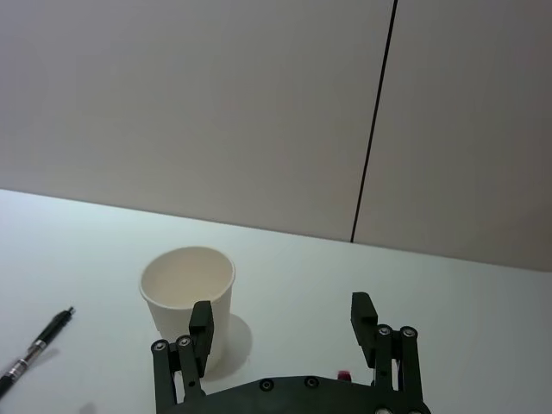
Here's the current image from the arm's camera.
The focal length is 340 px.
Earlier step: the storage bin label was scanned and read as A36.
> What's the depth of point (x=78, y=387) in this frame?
About 0.371m.
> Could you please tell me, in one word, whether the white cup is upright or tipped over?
Upright
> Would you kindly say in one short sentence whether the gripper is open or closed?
The gripper is open.
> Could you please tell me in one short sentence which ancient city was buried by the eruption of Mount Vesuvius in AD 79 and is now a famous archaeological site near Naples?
The city was Pompeii.
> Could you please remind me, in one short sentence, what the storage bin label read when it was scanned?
The storage bin label read A36.
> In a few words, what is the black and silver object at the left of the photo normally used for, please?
Writing on paper
